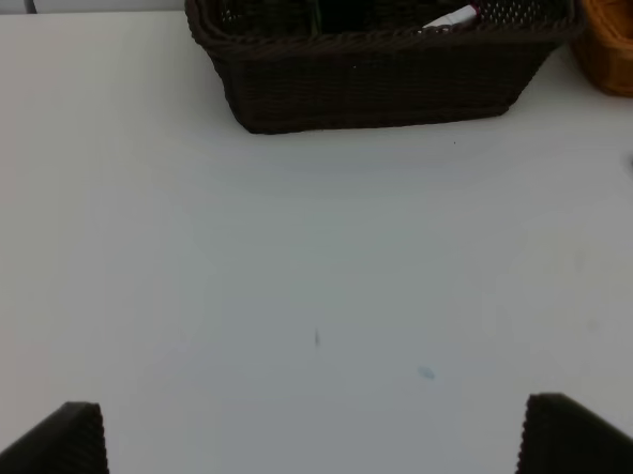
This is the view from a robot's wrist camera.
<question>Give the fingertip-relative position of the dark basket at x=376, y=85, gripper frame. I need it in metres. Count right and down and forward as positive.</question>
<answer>(0.060, -0.004, 0.408)</answer>
